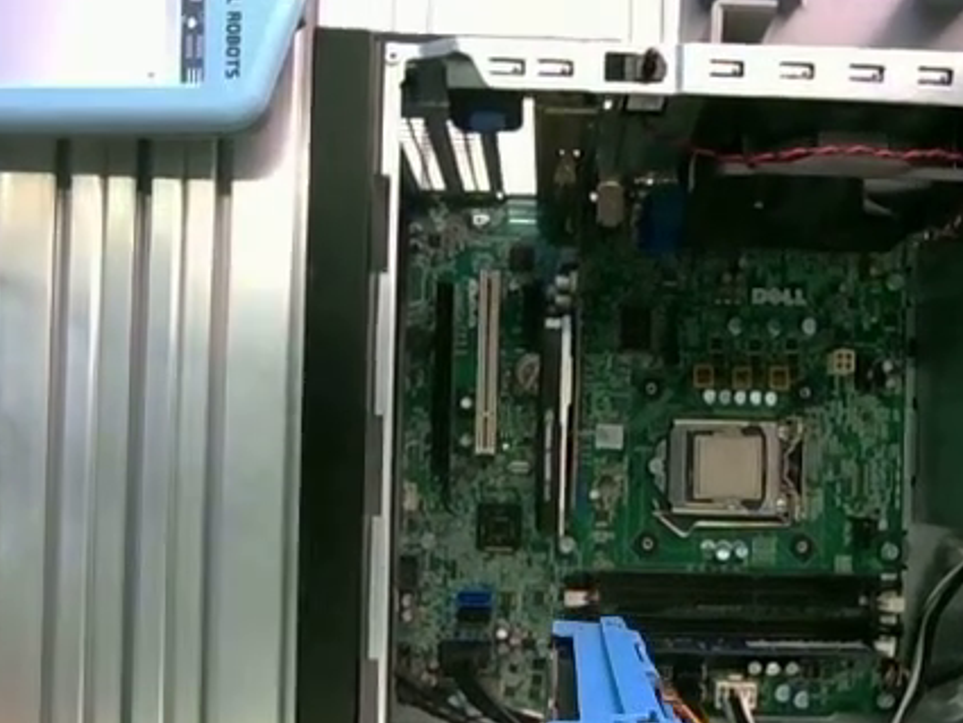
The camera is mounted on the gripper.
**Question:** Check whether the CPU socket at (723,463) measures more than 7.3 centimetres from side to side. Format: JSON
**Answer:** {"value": false}

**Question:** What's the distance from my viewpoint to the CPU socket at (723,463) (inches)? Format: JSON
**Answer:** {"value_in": 16.9}

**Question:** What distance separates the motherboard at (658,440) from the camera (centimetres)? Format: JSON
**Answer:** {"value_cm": 43.2}

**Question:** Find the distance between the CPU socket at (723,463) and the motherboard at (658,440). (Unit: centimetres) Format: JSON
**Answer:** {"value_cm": 3.3}

